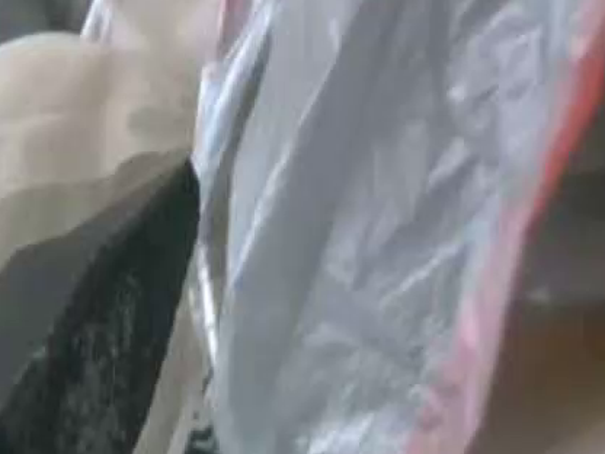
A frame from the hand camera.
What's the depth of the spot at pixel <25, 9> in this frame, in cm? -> 72.9cm
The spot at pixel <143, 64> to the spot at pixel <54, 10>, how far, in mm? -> 272mm
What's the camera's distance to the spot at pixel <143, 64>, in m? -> 0.569m
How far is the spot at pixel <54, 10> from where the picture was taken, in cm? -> 79.1cm
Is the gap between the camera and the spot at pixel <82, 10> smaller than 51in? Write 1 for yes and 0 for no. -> 1
